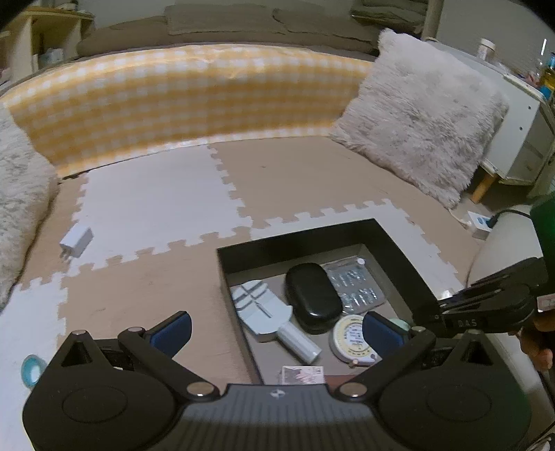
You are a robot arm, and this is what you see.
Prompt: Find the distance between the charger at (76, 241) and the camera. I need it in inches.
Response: 11.3

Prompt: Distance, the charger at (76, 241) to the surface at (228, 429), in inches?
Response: 14.6

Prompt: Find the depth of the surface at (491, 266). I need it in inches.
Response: 11.4

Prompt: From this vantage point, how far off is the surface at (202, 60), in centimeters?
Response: 37.4

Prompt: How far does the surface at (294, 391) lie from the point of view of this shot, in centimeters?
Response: 6.0

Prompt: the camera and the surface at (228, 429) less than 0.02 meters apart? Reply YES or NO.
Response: NO

